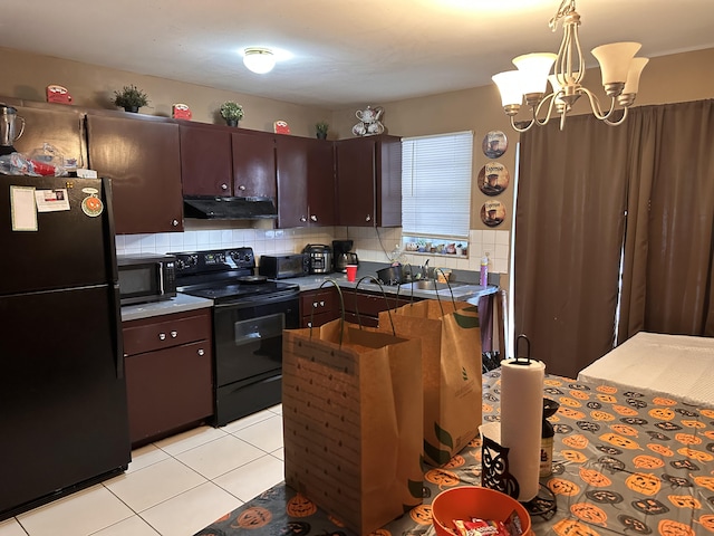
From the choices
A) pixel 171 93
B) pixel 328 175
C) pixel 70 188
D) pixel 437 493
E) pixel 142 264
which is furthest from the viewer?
pixel 328 175

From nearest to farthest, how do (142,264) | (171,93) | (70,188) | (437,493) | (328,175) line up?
(437,493) → (70,188) → (142,264) → (171,93) → (328,175)

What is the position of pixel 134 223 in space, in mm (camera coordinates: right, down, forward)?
(-1435, -284, 3154)

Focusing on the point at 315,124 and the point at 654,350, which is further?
the point at 315,124

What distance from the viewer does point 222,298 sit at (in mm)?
3289

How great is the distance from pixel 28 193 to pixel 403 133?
2898 mm

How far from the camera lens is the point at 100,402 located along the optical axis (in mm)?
2617

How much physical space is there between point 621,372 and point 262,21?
239cm

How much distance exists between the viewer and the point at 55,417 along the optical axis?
246 cm

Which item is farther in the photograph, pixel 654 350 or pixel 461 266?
pixel 461 266

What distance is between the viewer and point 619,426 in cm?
151

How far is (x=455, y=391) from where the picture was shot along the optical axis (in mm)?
1227

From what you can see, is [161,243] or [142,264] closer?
[142,264]

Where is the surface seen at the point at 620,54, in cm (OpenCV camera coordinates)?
(84, -68, 156)

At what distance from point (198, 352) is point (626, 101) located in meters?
2.73

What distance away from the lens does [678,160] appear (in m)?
2.92

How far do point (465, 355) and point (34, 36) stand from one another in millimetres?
2883

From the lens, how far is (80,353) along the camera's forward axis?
251cm

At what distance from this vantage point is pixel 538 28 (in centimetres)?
252

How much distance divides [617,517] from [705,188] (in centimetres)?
254

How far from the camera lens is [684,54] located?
2924 millimetres

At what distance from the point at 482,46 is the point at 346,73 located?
977mm

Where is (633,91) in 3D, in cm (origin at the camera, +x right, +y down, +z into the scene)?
(96, -61, 169)
